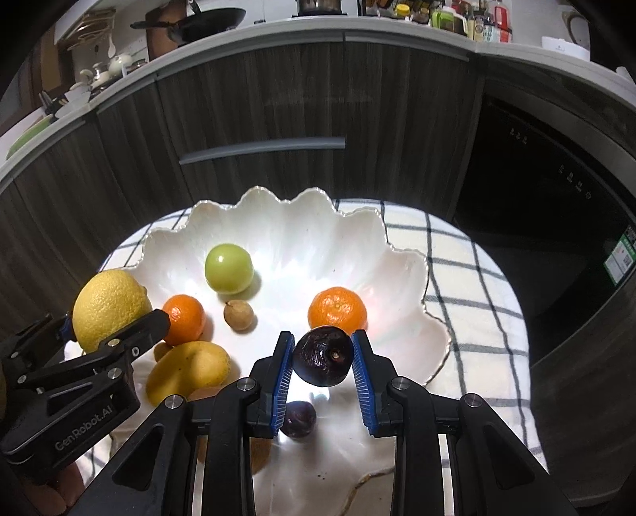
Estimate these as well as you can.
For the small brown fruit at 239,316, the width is 1.0 inches.
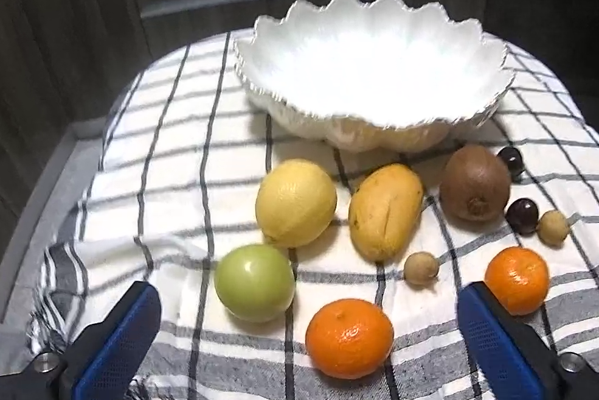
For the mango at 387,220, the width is 2.0 inches.
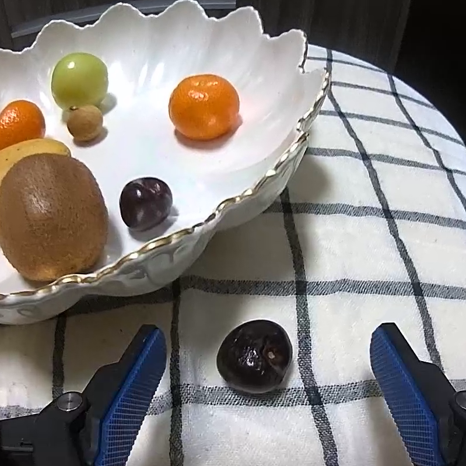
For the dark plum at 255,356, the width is 1.1 inches.
